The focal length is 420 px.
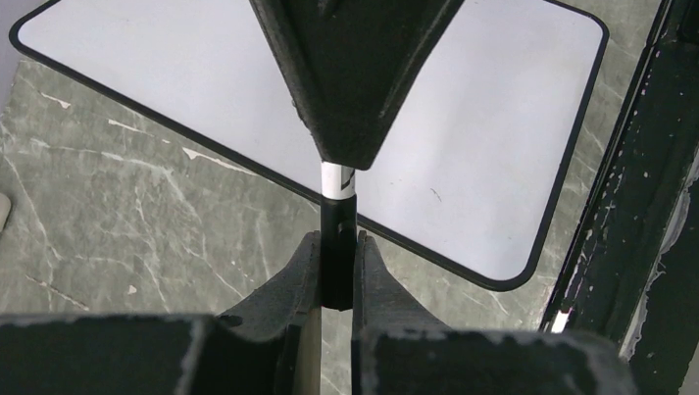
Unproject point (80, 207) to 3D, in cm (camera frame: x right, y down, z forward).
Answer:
(-33.3, 1.2, 53.2)

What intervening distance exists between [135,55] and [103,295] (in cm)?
33.1

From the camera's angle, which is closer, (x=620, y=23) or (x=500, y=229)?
(x=500, y=229)

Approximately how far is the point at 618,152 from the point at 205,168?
435mm

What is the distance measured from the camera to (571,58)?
0.345 meters

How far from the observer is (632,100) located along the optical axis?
1.284ft

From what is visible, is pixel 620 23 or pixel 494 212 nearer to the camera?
pixel 494 212

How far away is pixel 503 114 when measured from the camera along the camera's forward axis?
0.308 m

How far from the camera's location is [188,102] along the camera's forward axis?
0.299 m

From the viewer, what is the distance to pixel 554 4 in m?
0.384

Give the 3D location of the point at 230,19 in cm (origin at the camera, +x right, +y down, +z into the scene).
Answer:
(-9.6, -14.4, 34.2)

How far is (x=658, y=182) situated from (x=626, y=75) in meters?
0.106

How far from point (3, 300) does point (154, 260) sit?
0.227 meters

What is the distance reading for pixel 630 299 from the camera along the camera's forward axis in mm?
383

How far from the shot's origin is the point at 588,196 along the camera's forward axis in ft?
1.306

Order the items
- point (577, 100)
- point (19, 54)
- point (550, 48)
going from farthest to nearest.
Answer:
point (19, 54)
point (550, 48)
point (577, 100)

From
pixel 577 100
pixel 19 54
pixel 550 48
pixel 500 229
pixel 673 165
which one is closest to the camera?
pixel 500 229

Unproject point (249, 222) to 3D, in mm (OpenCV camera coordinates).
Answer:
(-111, 27, 478)

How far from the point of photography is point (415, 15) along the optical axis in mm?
84

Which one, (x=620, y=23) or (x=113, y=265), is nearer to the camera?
(x=620, y=23)

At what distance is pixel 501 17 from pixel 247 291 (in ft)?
1.241

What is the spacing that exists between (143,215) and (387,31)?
0.498 meters

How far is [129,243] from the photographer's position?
0.513m
